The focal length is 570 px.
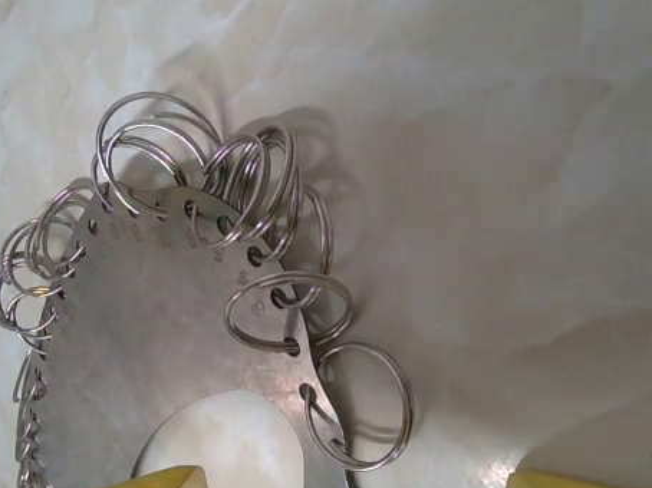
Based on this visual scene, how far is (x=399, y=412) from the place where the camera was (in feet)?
0.33

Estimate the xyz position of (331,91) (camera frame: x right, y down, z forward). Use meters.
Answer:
(0.001, -0.026, 0.098)

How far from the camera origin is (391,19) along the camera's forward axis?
0.292 ft

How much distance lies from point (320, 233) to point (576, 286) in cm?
4.5

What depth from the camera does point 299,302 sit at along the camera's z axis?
0.10 m

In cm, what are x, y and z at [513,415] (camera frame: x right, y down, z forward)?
(2.9, 2.7, 8.5)

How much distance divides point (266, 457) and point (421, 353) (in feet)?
0.17

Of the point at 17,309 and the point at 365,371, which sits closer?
the point at 365,371

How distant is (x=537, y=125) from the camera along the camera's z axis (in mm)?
77

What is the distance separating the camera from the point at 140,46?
5.14 inches

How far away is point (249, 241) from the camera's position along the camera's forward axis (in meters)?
0.11

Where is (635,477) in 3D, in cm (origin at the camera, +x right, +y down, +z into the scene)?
(4.3, 3.3, 7.5)

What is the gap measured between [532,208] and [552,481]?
4.0cm

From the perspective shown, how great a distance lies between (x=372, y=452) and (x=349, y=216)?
0.04m

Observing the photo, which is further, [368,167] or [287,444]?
[287,444]

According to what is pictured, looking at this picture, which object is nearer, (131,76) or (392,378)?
(392,378)

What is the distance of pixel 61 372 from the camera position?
170mm

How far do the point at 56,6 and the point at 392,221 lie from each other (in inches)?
4.41

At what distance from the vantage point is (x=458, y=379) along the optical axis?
0.298ft

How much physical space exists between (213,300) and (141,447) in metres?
0.06

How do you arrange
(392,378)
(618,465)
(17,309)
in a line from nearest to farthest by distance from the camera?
1. (618,465)
2. (392,378)
3. (17,309)

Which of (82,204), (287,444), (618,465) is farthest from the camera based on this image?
(82,204)

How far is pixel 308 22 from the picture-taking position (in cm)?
9.9
